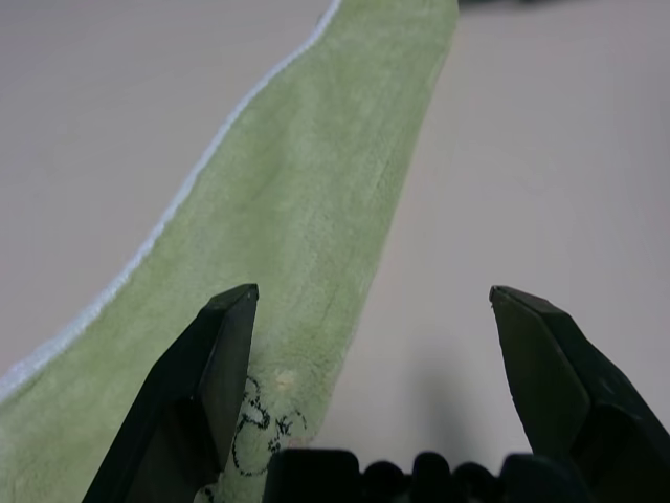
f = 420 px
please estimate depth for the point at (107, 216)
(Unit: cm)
27.2 centimeters
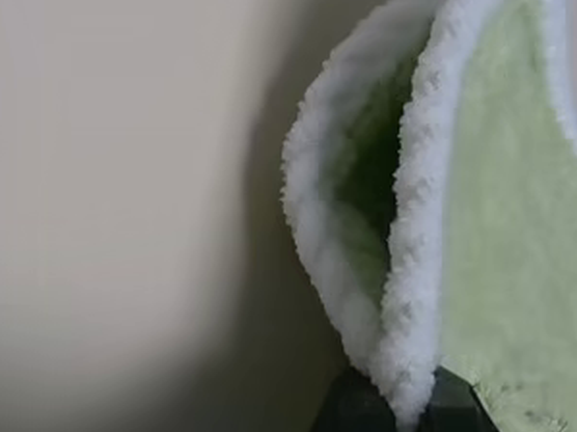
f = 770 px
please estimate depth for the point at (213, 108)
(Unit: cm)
15.5 centimeters
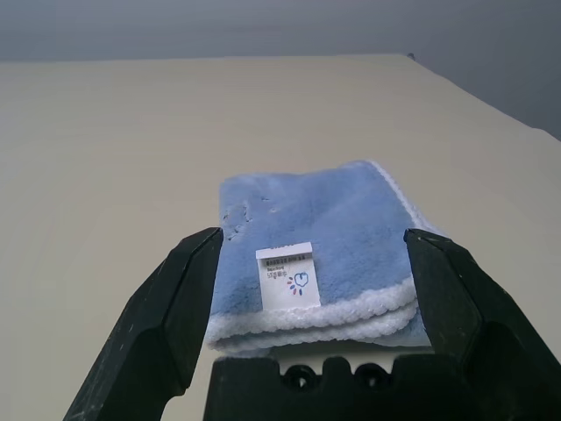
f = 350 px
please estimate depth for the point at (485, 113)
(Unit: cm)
43.1 centimeters
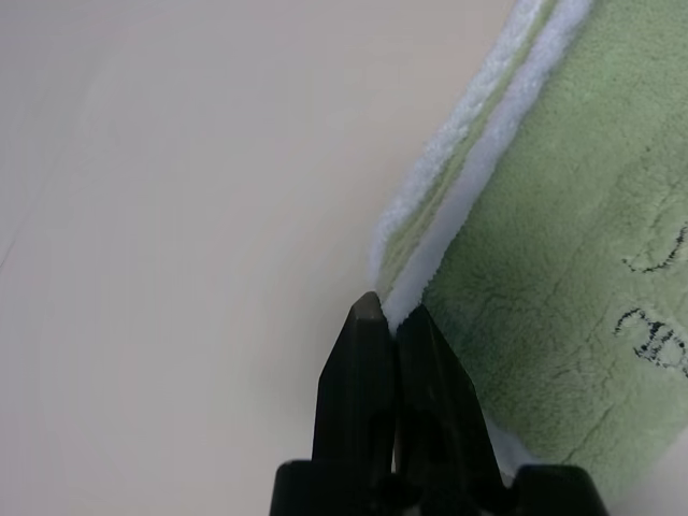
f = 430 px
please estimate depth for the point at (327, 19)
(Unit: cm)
23.1 centimeters
